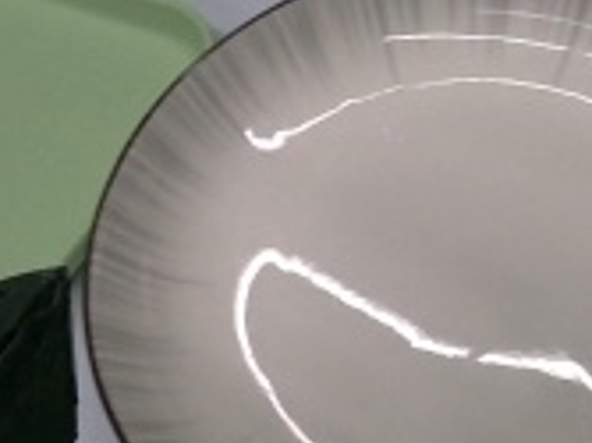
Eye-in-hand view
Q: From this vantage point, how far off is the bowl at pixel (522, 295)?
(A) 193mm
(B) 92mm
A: (A) 193mm
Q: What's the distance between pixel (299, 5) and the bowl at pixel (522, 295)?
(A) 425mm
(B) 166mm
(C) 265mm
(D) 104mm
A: (D) 104mm
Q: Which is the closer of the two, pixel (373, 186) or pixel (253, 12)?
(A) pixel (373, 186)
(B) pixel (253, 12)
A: (A) pixel (373, 186)
